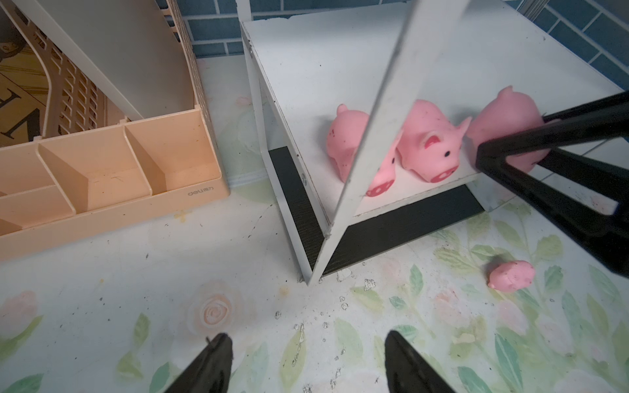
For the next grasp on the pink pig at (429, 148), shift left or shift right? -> Looks like right.
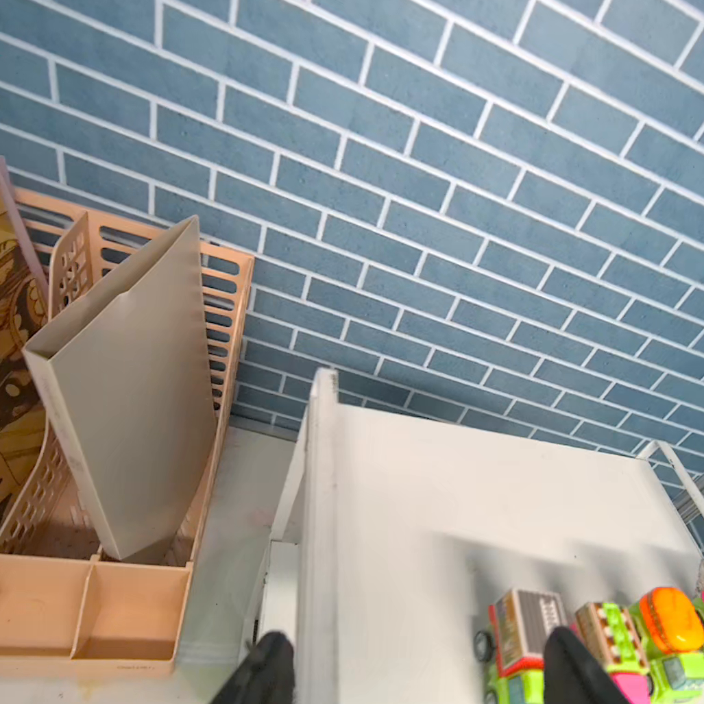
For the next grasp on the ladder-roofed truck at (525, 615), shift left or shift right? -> Looks like right.
